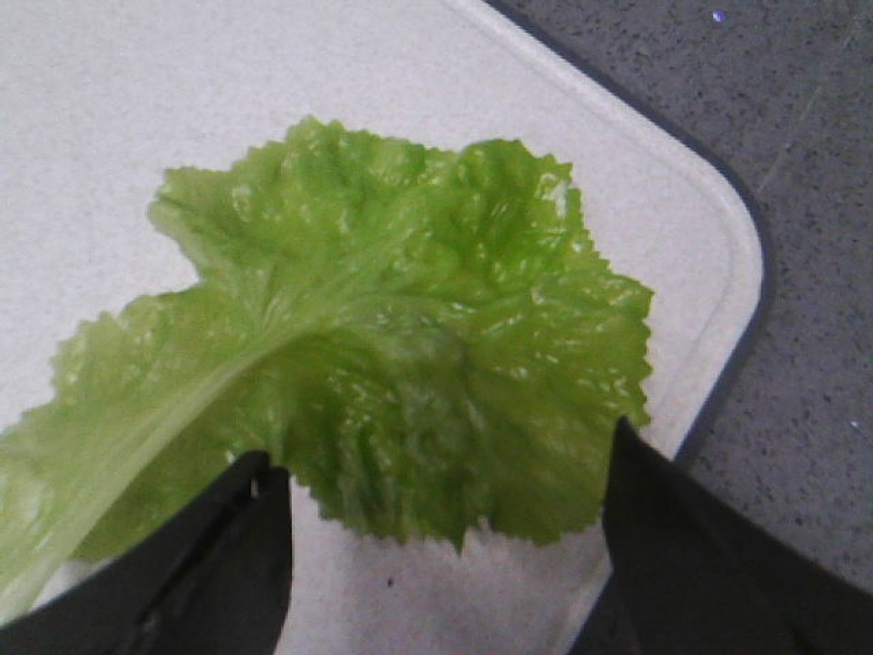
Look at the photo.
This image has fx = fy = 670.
where's the green lettuce relative to the fingertips? xyz in mm, axes x forward, y left, z up
Answer: (44, 9, 30)
